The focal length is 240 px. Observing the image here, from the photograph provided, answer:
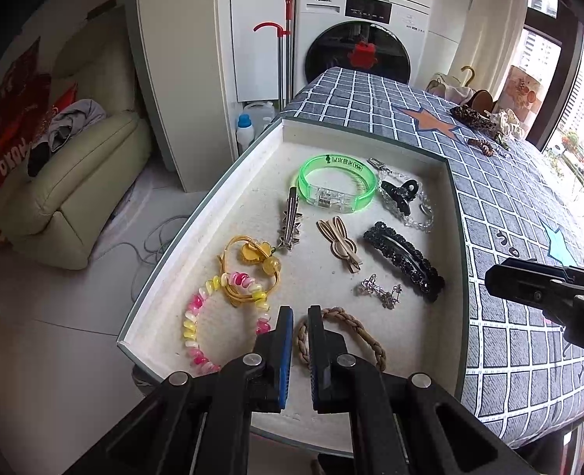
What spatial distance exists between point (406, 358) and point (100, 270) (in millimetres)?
1120

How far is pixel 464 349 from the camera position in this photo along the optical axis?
0.360 ft

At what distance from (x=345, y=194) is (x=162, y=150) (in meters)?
1.143

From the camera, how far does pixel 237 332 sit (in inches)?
5.95

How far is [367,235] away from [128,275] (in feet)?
3.095

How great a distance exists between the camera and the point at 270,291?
0.165m

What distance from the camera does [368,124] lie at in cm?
34.0

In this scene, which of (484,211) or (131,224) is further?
(131,224)

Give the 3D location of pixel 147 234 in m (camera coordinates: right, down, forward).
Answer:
(-0.627, -0.023, 0.904)

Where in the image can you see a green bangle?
(338, 182)

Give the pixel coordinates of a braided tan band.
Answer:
(355, 328)

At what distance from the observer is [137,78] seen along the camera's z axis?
0.708 metres

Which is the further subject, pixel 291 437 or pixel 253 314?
pixel 253 314

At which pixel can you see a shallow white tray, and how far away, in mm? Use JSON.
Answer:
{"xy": [206, 219], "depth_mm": 189}

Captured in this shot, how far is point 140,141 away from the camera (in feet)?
2.854

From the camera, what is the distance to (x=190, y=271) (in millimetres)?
178

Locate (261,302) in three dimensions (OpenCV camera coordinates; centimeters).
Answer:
(-2.0, 4.2, 15.0)

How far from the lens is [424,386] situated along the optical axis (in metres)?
0.058

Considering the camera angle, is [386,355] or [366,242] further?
[366,242]

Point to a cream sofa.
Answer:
[74,180]

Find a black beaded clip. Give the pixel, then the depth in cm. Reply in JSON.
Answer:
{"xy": [404, 260], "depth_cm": 17.5}

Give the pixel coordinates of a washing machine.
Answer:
[361,36]

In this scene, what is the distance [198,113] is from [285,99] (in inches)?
14.44
